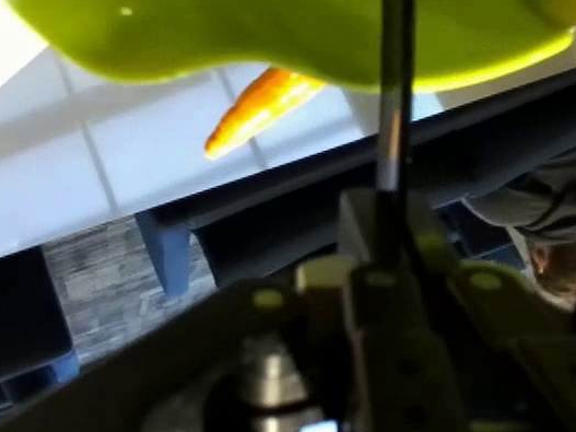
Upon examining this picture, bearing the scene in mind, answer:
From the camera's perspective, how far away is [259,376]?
0.388 ft

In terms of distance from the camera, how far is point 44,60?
1.159 ft

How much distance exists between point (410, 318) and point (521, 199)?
7.697 feet

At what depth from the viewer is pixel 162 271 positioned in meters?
2.389

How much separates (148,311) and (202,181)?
17.140ft

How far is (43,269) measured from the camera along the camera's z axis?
9.751 ft

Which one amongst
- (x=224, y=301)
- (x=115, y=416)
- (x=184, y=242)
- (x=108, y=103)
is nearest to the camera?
(x=115, y=416)

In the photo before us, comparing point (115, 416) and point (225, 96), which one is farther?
point (225, 96)

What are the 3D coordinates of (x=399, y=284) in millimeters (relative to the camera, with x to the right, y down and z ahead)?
(17, 11, 128)

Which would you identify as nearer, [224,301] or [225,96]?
[224,301]

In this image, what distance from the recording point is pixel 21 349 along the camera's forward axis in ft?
9.129

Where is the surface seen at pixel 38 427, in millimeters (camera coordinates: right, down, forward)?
(-29, 24, 92)

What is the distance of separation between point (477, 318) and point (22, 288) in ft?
9.757

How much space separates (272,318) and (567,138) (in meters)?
2.231

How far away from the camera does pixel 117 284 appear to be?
188.49 inches

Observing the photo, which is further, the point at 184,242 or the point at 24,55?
the point at 184,242

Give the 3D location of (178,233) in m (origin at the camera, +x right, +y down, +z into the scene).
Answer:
(-0.276, 0.043, 2.008)

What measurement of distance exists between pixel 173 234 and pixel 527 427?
76.41 inches

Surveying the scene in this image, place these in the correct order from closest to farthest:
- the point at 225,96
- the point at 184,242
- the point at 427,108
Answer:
1. the point at 225,96
2. the point at 427,108
3. the point at 184,242

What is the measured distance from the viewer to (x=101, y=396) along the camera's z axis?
0.098 metres

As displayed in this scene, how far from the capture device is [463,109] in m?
2.041

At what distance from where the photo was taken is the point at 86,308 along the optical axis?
4.965 metres

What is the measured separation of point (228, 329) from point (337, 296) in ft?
0.083
